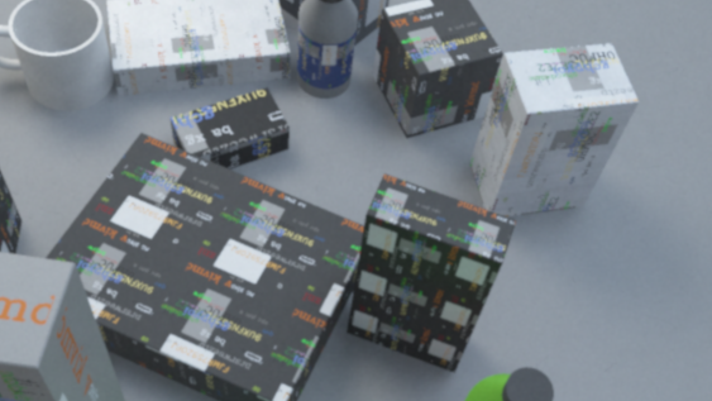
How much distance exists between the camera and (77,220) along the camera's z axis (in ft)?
2.413

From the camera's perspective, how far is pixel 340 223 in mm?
753

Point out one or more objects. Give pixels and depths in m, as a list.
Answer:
- bottle (326, 37): 0.818 m
- box (425, 271): 0.631 m

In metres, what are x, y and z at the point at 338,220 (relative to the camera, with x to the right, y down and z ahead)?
(-0.014, 0.017, 0.754)

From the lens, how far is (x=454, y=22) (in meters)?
0.833

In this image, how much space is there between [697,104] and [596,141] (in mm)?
242

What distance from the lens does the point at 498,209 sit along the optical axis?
0.815 metres

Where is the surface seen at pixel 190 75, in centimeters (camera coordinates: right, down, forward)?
(-15.7, -11.9, 86.8)

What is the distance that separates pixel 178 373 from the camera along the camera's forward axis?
703 mm

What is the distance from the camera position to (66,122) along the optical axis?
851 millimetres

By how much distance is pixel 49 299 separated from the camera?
0.424 m

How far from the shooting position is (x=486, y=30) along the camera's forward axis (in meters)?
0.830

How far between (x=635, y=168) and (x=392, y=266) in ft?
1.148

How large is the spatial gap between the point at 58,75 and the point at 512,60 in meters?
0.401

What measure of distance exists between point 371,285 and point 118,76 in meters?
0.341
